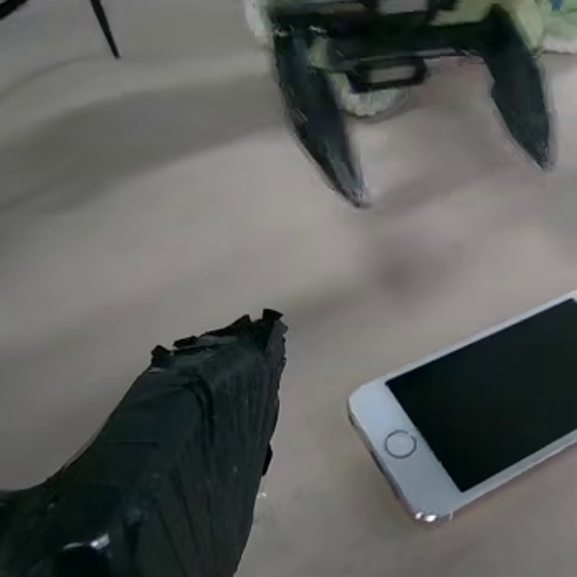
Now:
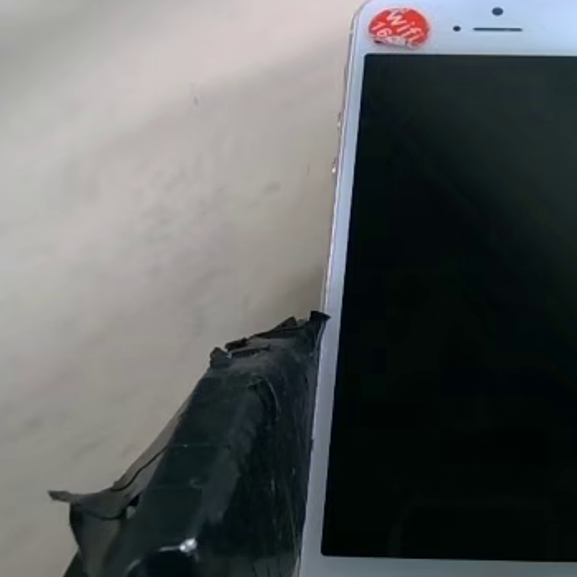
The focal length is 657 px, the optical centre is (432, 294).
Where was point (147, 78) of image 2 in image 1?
[374, 351]
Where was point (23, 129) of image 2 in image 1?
[301, 379]
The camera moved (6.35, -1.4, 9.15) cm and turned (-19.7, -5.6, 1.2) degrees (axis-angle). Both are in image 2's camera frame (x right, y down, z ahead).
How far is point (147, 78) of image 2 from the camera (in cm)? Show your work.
In image 1: (374, 351)
Lens distortion: small
Corrected for the turn = (374, 351) rotated by (19.7, 5.6, -1.2) degrees = (437, 122)
Shift in x = 437 - 147 = 290 px
Pixels from centre = 437 - 432 = 5 px
Depth = (focal length * move right - pixels from centre * move ahead) / shift = (657 * 6.35 - 5 * 9.15) / 290 = (4171.95 - 45.75) / 290 = 4126.2 / 290 = 14.2 cm
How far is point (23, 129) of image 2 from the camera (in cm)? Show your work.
In image 1: (301, 379)
Lens distortion: small
Corrected for the turn = (301, 379) rotated by (19.7, 5.6, -1.2) degrees = (365, 153)
Shift in x = 365 - 23 = 342 px
Pixels from centre = 365 - 432 = -67 px
Depth = (focal length * move right - pixels from centre * move ahead) / shift = (657 * 6.35 - (-67) * 9.15) / 342 = (4171.95 - (-613.05)) / 342 = 4785 / 342 = 14.0 cm
